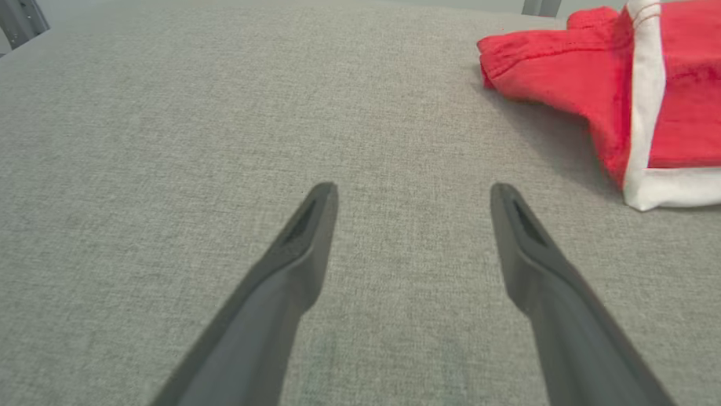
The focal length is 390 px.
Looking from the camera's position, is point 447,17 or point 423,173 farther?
point 447,17

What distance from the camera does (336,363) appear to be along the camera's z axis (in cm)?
13.9

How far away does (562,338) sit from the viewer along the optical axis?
0.067 m

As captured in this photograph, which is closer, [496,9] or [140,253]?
[140,253]

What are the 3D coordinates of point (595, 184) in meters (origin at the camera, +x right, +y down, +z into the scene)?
(0.120, -0.009, 0.183)

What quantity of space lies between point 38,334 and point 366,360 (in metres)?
0.118

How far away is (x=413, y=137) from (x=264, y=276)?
0.145m

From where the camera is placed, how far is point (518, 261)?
8.3 centimetres

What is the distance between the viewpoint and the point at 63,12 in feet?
2.347

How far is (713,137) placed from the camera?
6.50 inches

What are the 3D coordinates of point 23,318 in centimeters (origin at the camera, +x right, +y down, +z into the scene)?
(-12.2, 4.2, 15.2)

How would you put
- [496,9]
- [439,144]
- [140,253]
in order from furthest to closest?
[496,9] → [439,144] → [140,253]

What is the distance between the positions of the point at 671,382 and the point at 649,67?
0.137 meters

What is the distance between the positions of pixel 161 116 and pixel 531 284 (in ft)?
0.709

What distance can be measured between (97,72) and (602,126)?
0.999ft

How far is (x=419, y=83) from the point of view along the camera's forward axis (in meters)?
0.242

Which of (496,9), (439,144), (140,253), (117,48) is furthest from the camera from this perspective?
(496,9)

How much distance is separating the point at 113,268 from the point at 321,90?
14.2 centimetres

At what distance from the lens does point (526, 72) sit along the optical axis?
20.5 centimetres

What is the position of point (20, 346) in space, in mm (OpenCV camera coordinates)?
(-119, 50, 146)

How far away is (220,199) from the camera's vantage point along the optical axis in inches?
7.20

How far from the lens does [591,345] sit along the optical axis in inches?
2.47

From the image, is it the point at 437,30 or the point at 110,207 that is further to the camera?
the point at 437,30
